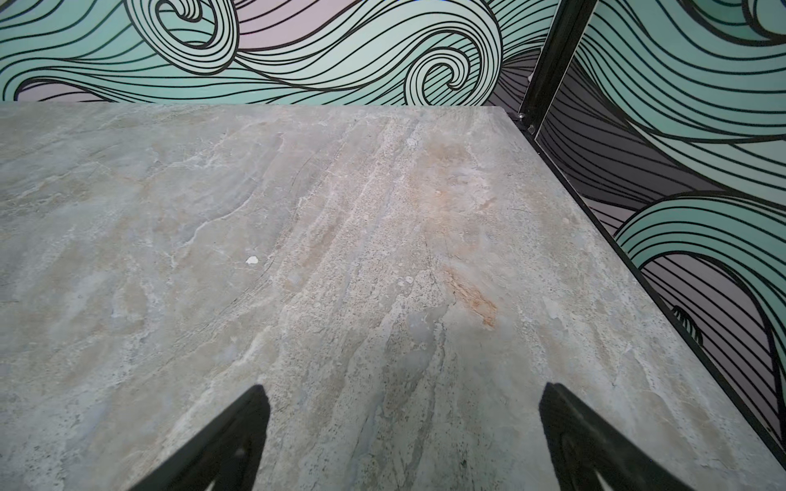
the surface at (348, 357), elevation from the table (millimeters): 0
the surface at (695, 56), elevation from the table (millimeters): 119
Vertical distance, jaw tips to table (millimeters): 76
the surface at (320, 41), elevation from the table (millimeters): 62
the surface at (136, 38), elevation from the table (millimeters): 56
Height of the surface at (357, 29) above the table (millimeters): 77
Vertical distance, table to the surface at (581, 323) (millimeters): 0
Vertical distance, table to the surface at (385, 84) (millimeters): 16
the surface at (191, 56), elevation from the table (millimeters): 40
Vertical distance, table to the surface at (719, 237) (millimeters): 26
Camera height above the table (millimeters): 180
